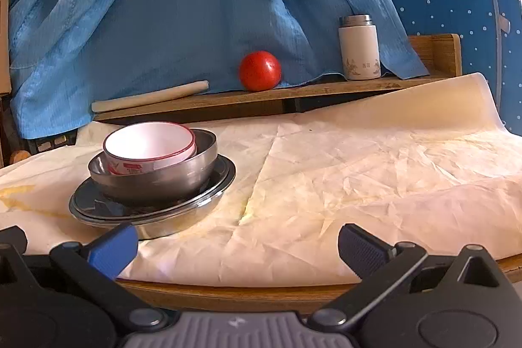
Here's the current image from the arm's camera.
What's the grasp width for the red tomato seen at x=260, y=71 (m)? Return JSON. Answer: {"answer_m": 0.073}
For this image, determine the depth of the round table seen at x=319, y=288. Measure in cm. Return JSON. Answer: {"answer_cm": 16.7}
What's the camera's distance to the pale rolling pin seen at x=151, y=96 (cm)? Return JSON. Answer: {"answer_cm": 56.8}
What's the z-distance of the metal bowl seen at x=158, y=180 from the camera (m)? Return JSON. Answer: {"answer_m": 0.244}
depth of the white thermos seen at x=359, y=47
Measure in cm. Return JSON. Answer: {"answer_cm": 46.6}
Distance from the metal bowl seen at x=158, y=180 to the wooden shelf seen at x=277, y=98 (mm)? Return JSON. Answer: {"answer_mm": 303}
